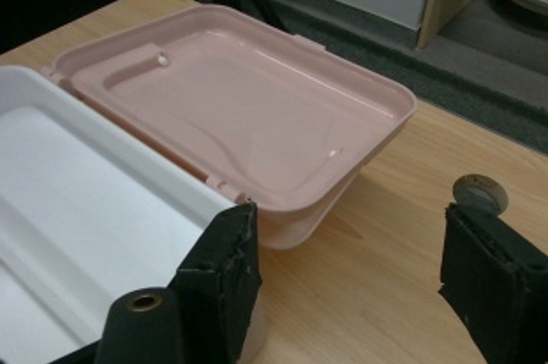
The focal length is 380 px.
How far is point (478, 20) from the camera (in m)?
1.60
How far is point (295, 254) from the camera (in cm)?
30.7
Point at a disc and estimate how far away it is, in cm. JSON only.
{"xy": [480, 190], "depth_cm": 35.4}
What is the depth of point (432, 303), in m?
0.28
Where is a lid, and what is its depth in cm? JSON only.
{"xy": [238, 102], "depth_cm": 28.2}
